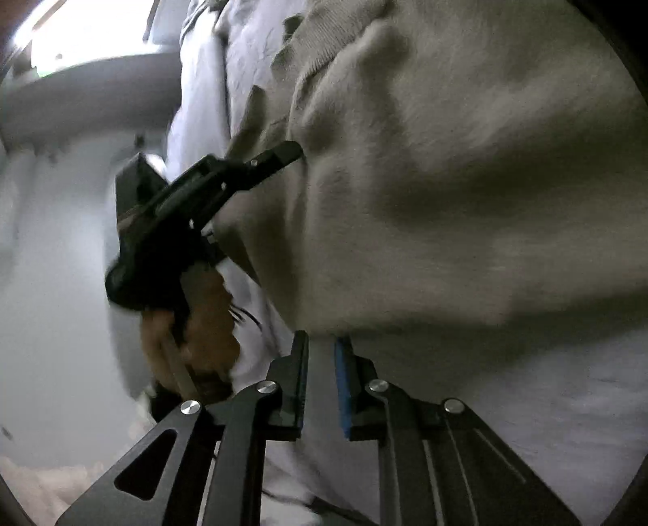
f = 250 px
Seen from the camera, the surface at (267, 106) lies at a depth of 8 inches.
In this photo, of the surface at (378, 126) and the surface at (280, 133), the one closer to the camera is the surface at (378, 126).
The real-world distance between the surface at (212, 94) and the surface at (378, 126) is approximately 18 inches.
